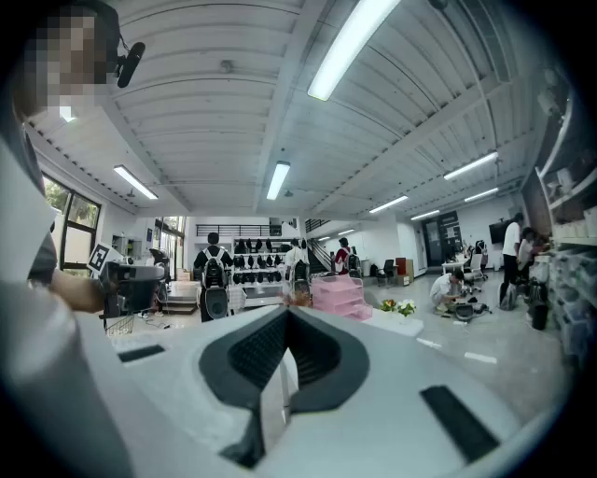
Say the depth of the spot at [362, 194]. (Unit: meters) Format: JSON
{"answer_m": 3.60}
What's the z-distance of the spot at [304, 150] from the camera, in meters? Format: JSON
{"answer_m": 2.03}
What's the distance to the spot at [392, 283] from the camera position, in meters? Format: JSON
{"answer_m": 4.50}
Is distance camera to the spot at [235, 170] smaller than 4.9 m? Format: JSON
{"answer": true}
Need the farther of the spot at [279, 151] and the spot at [389, 303] from the camera. Format: JSON
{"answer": "spot at [279, 151]"}
How far from the spot at [279, 151] is the spot at [392, 283], in meters? Format: JSON
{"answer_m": 5.55}
Quick check: how far is the spot at [176, 154] from the spot at [235, 170], in meters? Format: JSON
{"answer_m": 1.04}
